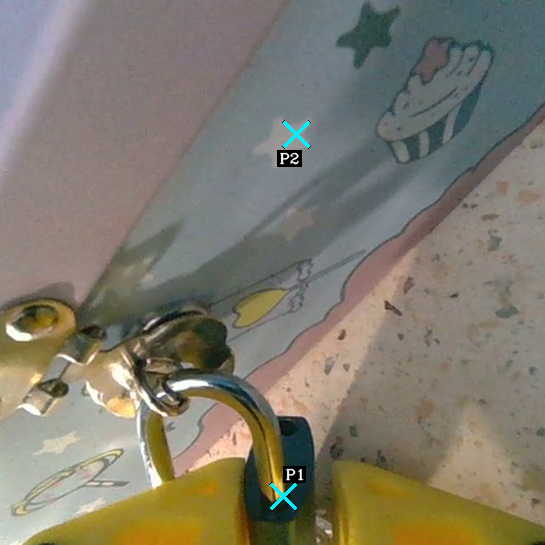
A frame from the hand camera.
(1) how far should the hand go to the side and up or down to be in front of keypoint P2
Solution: right 0.0 in / up 2.4 in
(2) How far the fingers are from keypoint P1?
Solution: 0.6 in
